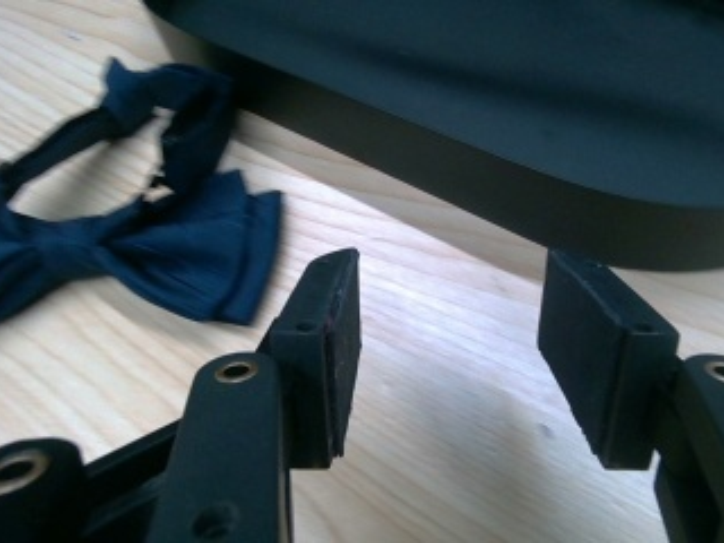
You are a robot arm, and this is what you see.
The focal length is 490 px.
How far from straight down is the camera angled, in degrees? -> 33
